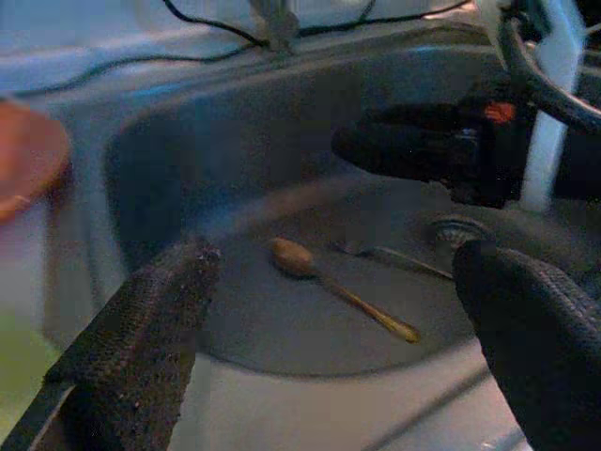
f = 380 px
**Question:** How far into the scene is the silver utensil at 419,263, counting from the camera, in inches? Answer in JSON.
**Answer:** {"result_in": 17.7}

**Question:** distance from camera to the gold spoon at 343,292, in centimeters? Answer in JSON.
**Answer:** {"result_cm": 41.6}

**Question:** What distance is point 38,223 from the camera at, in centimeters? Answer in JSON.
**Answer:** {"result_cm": 23.0}

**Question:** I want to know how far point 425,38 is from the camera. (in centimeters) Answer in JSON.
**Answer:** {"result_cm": 51.7}

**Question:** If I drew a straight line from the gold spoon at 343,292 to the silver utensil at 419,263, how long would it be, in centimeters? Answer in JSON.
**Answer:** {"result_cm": 10.3}

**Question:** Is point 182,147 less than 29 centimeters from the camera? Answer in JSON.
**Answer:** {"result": false}

